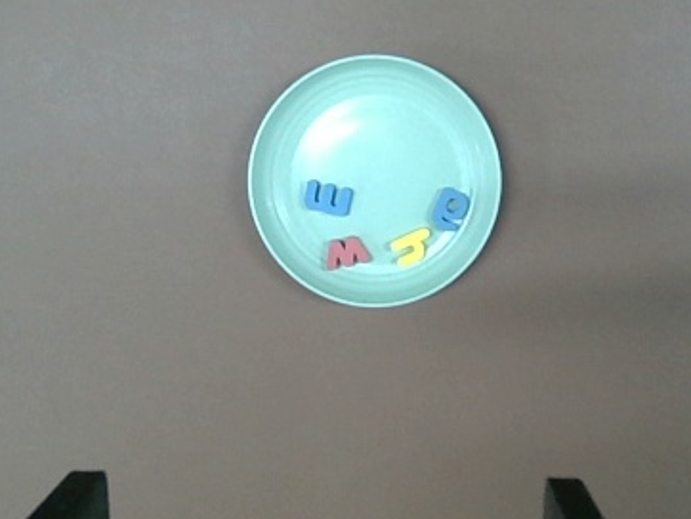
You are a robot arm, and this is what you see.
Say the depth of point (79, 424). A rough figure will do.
Approx. 26 in.
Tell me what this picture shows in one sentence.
A light green plate holding four colourful letter-shaped pieces, two blue, one red and one yellow, sits on a plain brownish-grey surface, with two dark gripper tips at the bottom corners.
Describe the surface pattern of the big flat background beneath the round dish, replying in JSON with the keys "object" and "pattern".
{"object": "background surface", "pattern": "plain"}
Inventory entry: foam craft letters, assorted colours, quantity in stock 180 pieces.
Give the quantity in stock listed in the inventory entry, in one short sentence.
The quantity in stock is 180 pieces.
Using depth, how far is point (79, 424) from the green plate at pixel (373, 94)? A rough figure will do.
Approx. 15 in.
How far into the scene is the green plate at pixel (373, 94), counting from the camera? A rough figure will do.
Approx. 23 in.
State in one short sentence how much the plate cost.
I can't tell the plate's price from a photo.
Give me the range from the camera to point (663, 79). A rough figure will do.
Approx. 23 in.
